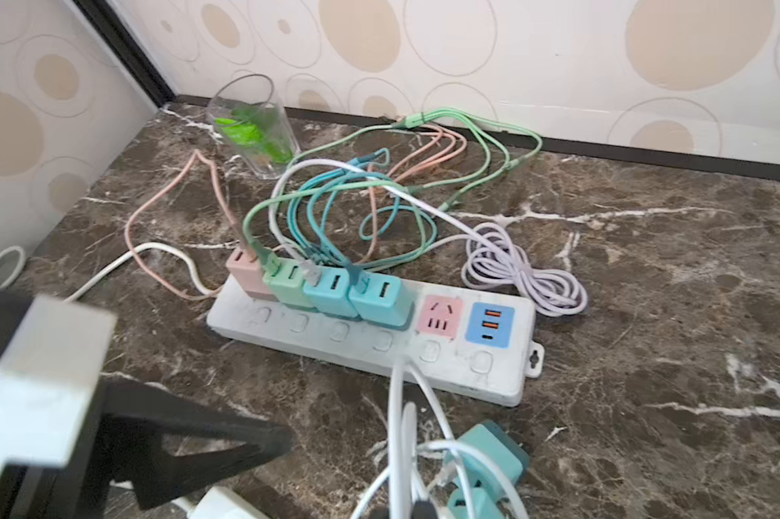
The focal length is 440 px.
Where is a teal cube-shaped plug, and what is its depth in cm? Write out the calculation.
Pixel: (379, 295)
Edge pixels: (350, 291), (412, 307)
Span in pixels = √((412 - 350)² + (307 - 291)²) = 64 px
Physical span ≈ 5.1 cm
Depth = focal length · physical span / span in pixels = 440 · 5.1 / 64 = 35.1 cm
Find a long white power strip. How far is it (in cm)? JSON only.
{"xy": [466, 333], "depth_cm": 35.2}
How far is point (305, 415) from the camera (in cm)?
38.4
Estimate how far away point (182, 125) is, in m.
0.68
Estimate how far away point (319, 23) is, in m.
0.53
